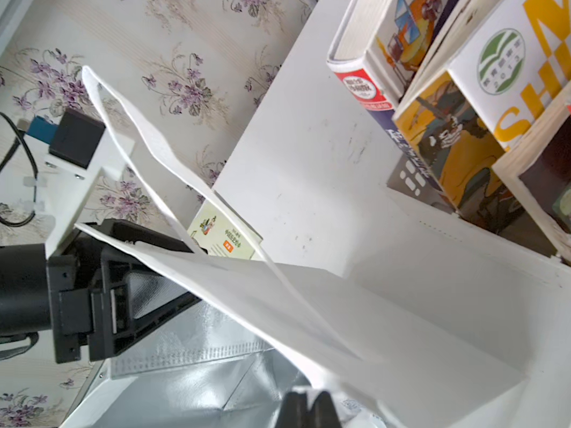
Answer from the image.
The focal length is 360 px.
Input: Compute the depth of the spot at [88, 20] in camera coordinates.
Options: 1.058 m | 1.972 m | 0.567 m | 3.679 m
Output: 0.567 m
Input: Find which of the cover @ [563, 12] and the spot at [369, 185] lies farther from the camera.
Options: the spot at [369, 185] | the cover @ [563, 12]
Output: the spot at [369, 185]
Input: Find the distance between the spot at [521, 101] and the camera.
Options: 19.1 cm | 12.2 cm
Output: 19.1 cm
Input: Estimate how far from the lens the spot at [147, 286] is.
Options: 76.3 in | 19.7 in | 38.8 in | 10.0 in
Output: 10.0 in
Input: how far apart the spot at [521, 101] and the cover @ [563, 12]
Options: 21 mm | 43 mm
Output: 43 mm
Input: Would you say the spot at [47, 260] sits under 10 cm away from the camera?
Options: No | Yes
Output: No
